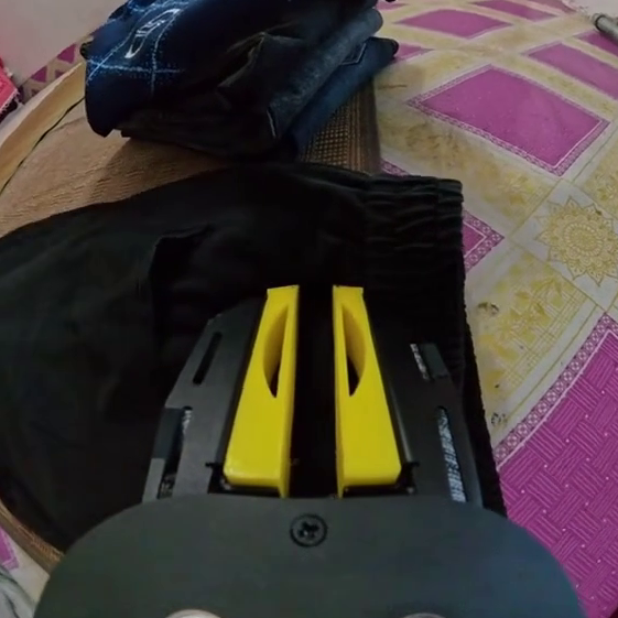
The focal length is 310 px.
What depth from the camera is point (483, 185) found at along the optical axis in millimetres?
223

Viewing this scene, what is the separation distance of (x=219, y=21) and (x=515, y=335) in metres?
0.329

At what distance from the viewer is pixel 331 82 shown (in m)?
0.247

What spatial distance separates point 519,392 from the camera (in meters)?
0.158

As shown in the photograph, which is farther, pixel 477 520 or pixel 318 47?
pixel 318 47

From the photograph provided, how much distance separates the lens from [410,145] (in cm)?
25.7

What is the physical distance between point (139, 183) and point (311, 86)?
23.3cm

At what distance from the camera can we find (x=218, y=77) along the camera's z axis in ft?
0.653

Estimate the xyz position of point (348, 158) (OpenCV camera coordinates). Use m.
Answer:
(0.036, -0.134, 0.256)

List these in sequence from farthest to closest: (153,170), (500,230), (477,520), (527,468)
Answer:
(153,170), (500,230), (527,468), (477,520)

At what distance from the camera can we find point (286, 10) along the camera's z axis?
0.182m

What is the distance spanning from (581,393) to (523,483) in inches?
2.59

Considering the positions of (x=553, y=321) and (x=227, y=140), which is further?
(x=227, y=140)

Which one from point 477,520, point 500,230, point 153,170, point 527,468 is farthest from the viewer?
point 153,170

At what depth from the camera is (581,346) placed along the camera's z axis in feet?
0.514

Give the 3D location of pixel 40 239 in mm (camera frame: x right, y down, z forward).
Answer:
(-350, -84, 308)

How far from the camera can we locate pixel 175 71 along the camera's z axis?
21.5 cm

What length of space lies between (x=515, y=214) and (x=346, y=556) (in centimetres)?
25.2

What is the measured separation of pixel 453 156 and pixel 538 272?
5.09 inches

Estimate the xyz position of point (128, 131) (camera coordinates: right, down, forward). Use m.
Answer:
(-0.254, -0.244, 0.347)

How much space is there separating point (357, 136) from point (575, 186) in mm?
211

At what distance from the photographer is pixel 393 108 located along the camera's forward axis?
11.32 inches
